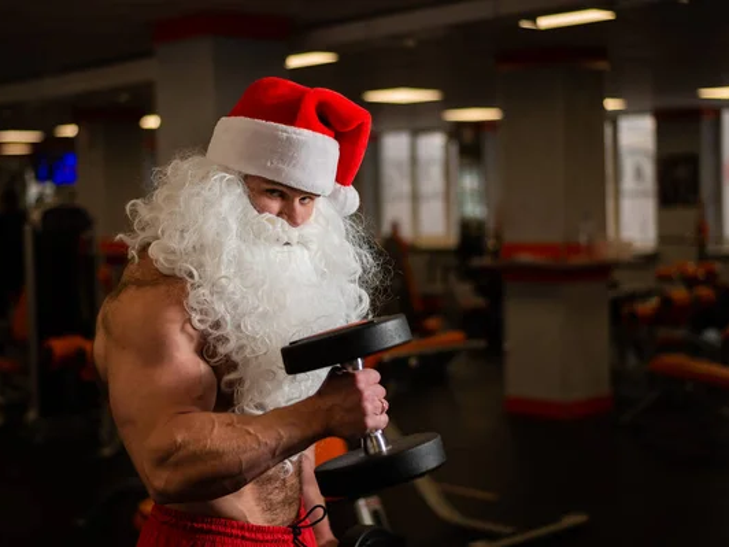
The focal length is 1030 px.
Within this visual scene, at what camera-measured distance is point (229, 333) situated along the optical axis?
5.27ft

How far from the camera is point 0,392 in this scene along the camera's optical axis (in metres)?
7.97

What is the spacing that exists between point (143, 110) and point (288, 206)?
386 inches

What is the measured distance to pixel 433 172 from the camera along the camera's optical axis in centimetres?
1565

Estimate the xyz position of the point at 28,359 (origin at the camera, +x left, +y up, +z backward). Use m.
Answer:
(2.32, -0.60, -7.11)

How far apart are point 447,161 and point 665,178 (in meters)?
3.87

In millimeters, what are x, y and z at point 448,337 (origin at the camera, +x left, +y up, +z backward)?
(-377, -288, -4625)

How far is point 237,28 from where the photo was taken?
622cm

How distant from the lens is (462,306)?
36.2ft

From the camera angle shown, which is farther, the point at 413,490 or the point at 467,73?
the point at 467,73

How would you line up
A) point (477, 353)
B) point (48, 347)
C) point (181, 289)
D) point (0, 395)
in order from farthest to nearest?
point (477, 353) → point (0, 395) → point (48, 347) → point (181, 289)

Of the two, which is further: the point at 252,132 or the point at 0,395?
the point at 0,395

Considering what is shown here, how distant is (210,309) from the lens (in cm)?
158

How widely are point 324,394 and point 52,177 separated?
1326cm

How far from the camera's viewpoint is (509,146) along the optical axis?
7512mm

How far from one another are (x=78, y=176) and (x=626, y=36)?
23.1 ft

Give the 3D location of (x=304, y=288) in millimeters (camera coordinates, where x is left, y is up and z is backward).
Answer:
(100, -25, -1738)

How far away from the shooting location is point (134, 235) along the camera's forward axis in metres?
1.81

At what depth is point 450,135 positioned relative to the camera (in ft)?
47.7

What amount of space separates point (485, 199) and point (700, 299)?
20.6 ft

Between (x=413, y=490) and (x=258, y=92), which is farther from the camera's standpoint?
(x=413, y=490)

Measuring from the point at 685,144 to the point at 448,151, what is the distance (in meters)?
4.08

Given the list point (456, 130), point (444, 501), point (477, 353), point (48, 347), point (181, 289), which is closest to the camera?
point (181, 289)
